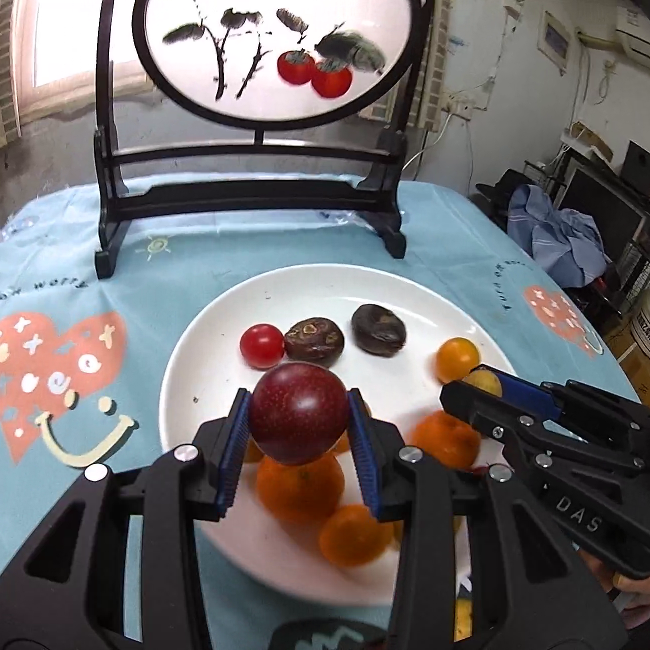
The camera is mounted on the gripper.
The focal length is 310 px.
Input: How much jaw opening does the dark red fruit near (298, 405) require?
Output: About 1.4 in, judging by the image.
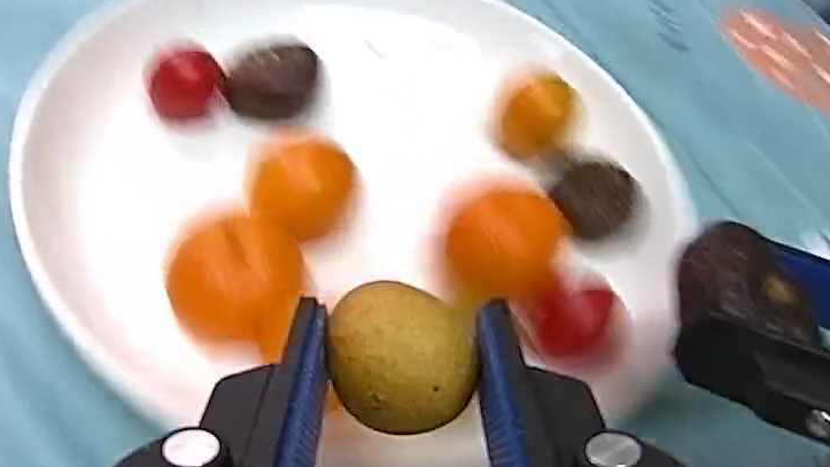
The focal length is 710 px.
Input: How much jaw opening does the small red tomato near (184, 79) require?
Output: About 1.2 in, judging by the image.
